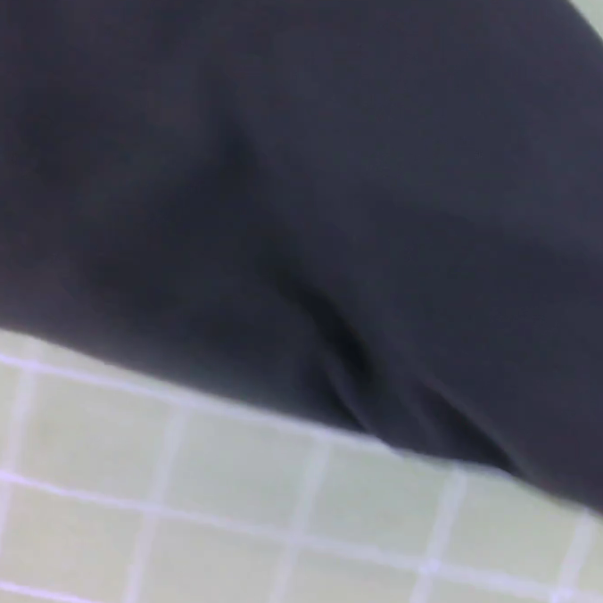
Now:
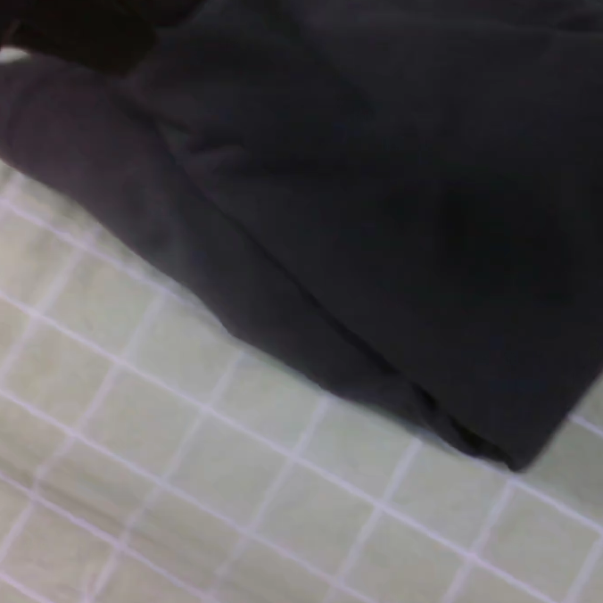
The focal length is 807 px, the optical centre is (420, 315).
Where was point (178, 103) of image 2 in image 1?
out of view
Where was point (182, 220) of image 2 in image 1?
out of view
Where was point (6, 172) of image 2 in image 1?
out of view
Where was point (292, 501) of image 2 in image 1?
out of view
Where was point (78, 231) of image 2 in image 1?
out of view
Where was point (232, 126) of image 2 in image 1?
out of view
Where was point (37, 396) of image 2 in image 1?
out of view
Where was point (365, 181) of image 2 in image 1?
out of view
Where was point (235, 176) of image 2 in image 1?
out of view
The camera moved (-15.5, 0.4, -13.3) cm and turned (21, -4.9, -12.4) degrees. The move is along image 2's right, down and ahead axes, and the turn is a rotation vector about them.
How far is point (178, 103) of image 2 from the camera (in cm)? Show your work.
Match in image 1: out of view, so can't triangulate
Depth by eye ≈ 34.9 cm
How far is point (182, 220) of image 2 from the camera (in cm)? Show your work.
Match in image 1: out of view, so can't triangulate
Depth by eye ≈ 35.4 cm
